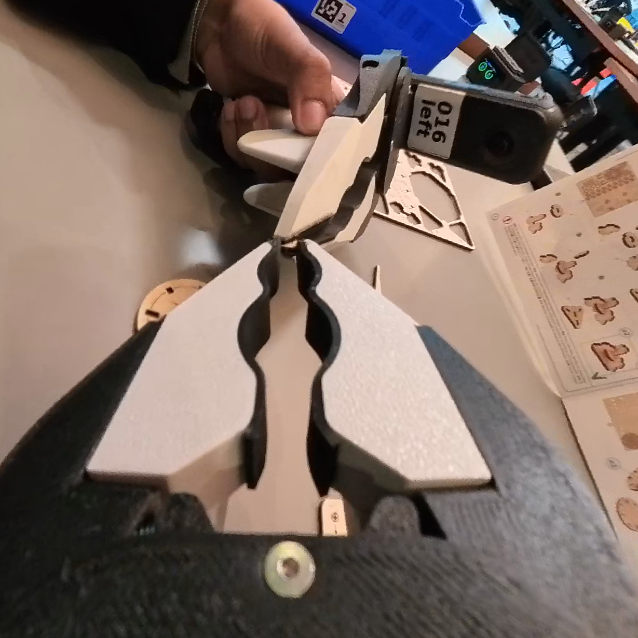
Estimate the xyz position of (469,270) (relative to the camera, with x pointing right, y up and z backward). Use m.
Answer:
(0.129, 0.046, -0.374)

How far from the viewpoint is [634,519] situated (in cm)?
30.9

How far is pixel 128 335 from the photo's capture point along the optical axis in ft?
0.599

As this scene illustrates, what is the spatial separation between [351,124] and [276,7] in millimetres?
109

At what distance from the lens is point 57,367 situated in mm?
161

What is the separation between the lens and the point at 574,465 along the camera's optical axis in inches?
12.81

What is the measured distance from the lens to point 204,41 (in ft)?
0.759

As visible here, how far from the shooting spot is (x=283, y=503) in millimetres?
191

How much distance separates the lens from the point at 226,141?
235 millimetres

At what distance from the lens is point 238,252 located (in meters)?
0.238

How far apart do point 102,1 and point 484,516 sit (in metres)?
0.316

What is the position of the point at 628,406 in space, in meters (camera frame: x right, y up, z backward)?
(0.222, -0.060, -0.327)

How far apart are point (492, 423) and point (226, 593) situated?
0.164 feet

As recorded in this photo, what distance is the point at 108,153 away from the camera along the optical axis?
218mm

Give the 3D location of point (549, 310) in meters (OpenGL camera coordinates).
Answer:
(0.192, 0.011, -0.368)

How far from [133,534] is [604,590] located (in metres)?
0.061
